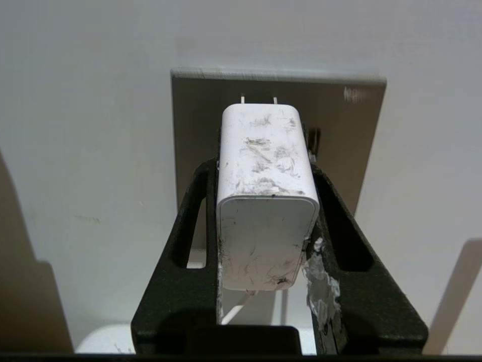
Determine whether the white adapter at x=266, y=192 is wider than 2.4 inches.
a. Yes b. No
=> b
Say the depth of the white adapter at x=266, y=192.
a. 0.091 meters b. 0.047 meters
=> a
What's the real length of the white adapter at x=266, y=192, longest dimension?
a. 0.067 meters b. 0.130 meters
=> a
